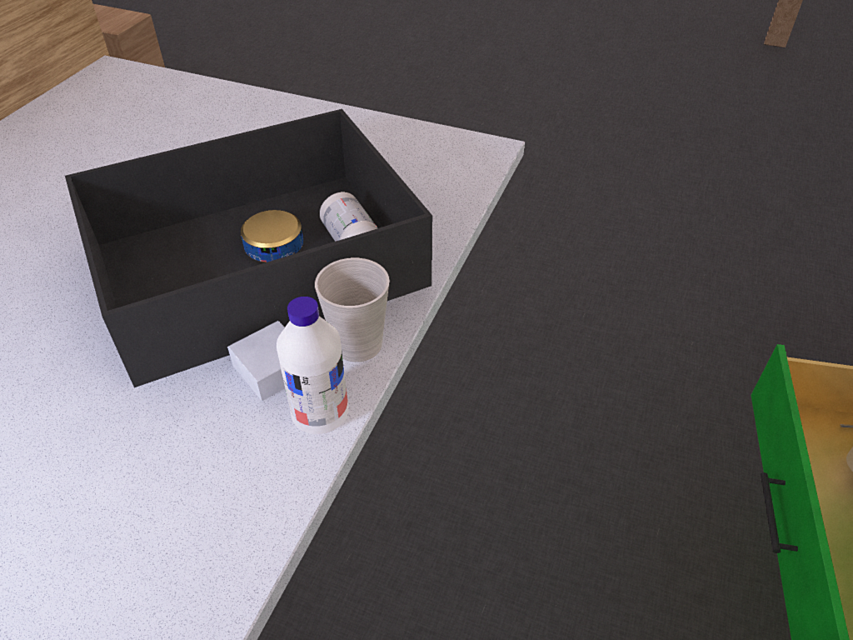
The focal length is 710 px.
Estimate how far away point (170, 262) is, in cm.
100.9
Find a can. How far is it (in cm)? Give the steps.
Pixel: (271, 235)
Opposite edges: (243, 243), (301, 226)
Apparent size = √((301 − 243)² + (243 − 226)²) = 60 px
Real size ≈ 8.3 cm
Depth = focal length × real size ÷ apparent size = 710 × 8.3 ÷ 60 = 98.2 cm
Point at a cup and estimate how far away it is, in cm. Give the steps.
Pixel: (355, 291)
Opposite edges: (351, 258), (351, 361)
Apparent size = 361 − 258 = 103 px
Real size ≈ 12.5 cm
Depth = focal length × real size ÷ apparent size = 710 × 12.5 ÷ 103 = 86.2 cm
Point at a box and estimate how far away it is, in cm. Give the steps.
Pixel: (260, 361)
Opposite edges: (252, 334), (281, 390)
Apparent size = √((281 − 252)² + (390 − 334)²) = 63 px
Real size ≈ 7.8 cm
Depth = focal length × real size ÷ apparent size = 710 × 7.8 ÷ 63 = 87.9 cm
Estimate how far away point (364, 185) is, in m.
1.08
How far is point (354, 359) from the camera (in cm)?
87.6
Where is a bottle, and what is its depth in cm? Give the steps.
Pixel: (312, 369)
Opposite edges: (282, 371), (341, 359)
Apparent size = √((341 − 282)² + (371 − 359)²) = 60 px
Real size ≈ 6.3 cm
Depth = focal length × real size ÷ apparent size = 710 × 6.3 ÷ 60 = 74.5 cm
